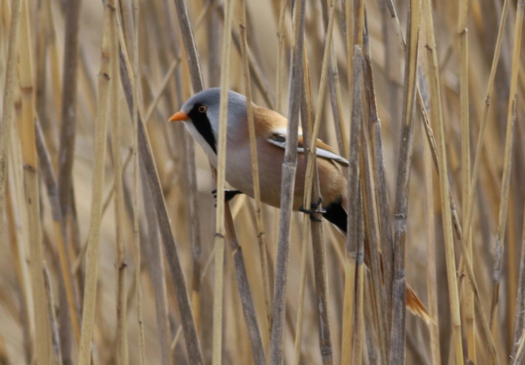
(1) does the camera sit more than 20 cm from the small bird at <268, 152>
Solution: yes
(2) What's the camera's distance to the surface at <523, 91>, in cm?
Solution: 42.9
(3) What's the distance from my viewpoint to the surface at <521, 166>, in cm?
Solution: 45.5
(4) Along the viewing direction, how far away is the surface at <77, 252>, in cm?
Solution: 43.9
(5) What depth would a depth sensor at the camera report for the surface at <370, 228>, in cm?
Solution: 33.5
